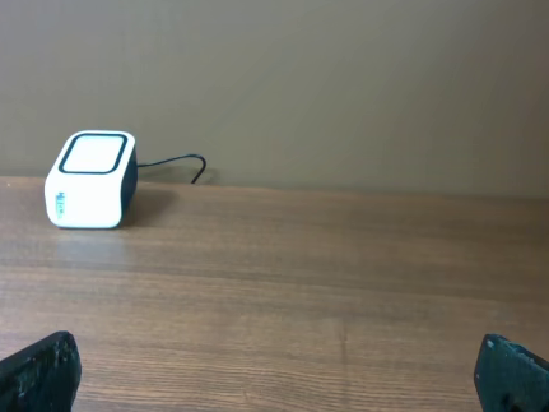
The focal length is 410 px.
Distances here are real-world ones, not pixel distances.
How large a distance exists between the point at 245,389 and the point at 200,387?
3.3cm

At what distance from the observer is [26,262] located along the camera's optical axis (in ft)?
1.431

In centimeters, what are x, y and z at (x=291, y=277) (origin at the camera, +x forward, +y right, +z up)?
(43.0, 1.7, -7.4)

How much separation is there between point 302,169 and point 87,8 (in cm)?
36.7

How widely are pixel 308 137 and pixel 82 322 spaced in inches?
15.27

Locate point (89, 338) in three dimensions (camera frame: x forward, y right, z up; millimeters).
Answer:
(343, -153, -110)

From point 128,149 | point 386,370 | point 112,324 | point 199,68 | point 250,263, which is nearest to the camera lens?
point 386,370

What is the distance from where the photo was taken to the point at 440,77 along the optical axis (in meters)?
0.565

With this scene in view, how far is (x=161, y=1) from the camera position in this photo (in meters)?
0.536

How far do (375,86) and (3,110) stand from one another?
543mm

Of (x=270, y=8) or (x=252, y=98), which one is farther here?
(x=252, y=98)

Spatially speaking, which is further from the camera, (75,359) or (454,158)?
(454,158)

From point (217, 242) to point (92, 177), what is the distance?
166 millimetres

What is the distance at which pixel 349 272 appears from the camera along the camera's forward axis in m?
0.444

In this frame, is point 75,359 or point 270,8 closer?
point 75,359

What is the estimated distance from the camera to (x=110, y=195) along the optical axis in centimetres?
48.5

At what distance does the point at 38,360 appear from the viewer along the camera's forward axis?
0.080 meters

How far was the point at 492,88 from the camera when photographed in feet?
1.866

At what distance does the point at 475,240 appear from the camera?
20.24 inches

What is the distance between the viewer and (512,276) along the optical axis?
44.9 centimetres

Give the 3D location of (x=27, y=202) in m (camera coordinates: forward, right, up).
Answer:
(0.560, -0.335, 0.005)

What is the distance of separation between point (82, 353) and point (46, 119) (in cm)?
41.8

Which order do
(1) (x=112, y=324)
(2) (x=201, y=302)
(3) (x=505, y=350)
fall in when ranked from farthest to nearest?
(2) (x=201, y=302), (1) (x=112, y=324), (3) (x=505, y=350)
